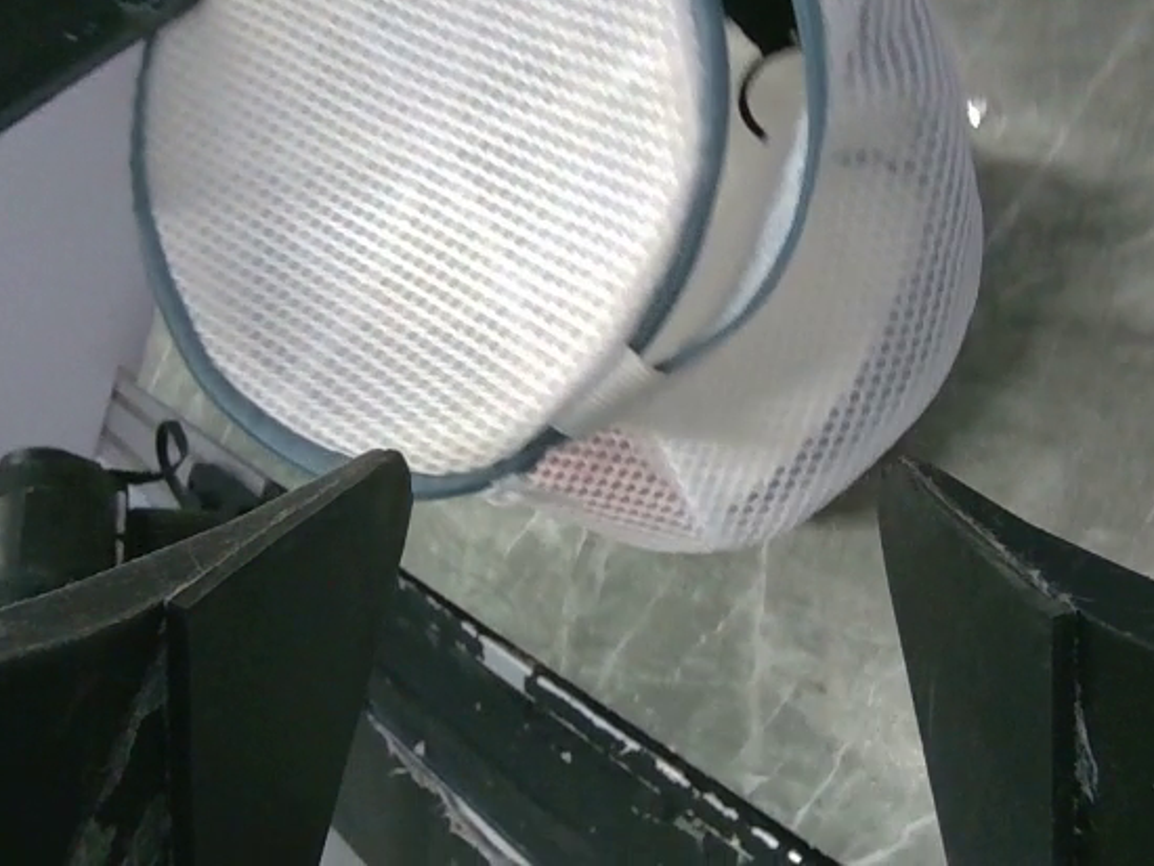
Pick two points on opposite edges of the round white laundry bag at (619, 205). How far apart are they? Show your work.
Physical span ≈ 21.6 cm
Opposite edges: (137, 205), (978, 205)
Span in the image = 978 - 137 = 841 px
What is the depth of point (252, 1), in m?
0.218
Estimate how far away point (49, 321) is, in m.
0.671
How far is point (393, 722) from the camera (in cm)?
39.9
